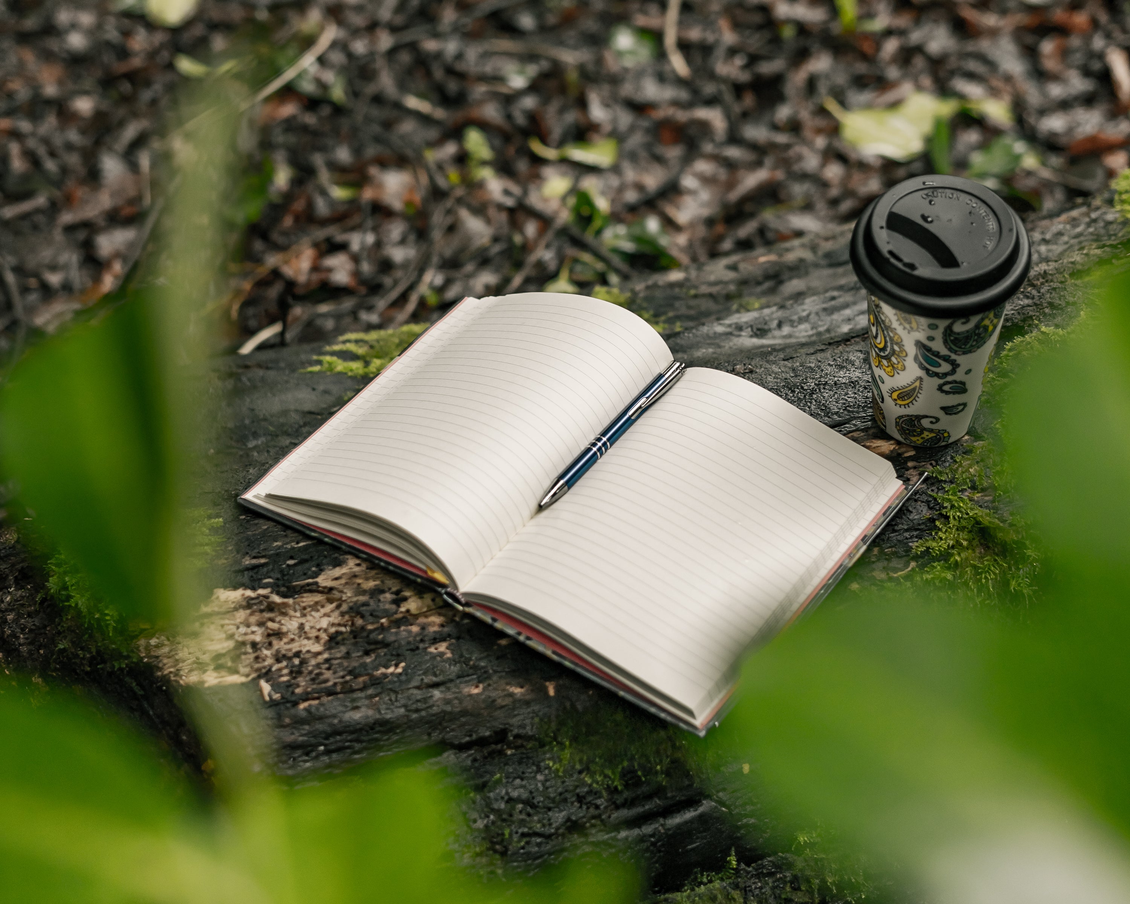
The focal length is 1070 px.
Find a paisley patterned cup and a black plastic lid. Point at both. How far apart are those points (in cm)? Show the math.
Paisley patterned cup: at (936, 300), depth ≈ 51.1 cm
Black plastic lid: at (941, 246), depth ≈ 51.2 cm
Offset in the image plane ≈ 2.6 cm
Depth offset = 51.2 − 51.1 = 0.1 cm
Distance = √(offset in the image plane² + depth offset²) = √(2.6² + 0.1²) = 2.6 cm
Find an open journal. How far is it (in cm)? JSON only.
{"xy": [620, 528], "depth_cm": 54.7}
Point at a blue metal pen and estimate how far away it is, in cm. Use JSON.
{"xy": [611, 433], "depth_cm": 59.4}
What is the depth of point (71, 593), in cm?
57.1
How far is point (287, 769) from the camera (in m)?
0.53
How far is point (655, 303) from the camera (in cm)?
80.7
